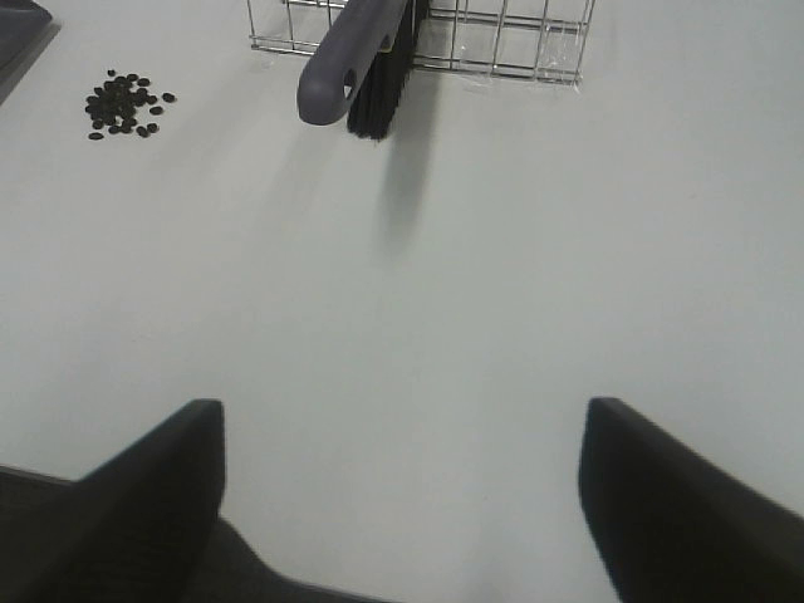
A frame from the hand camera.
**Question:** Given the gripper's current pointing direction, how far ahead of the fingertips is the handle @ (364,28)? [inches]
**Answer:** 12.1 inches

**Question:** The handle @ (364,28): how far above or below the gripper axis, as the wrist camera sees it? [inches]
**Answer:** Up by 3.1 inches

**Question:** Horizontal alignment with the handle @ (364,28) requires moving which way, left or right?
**Answer:** Left

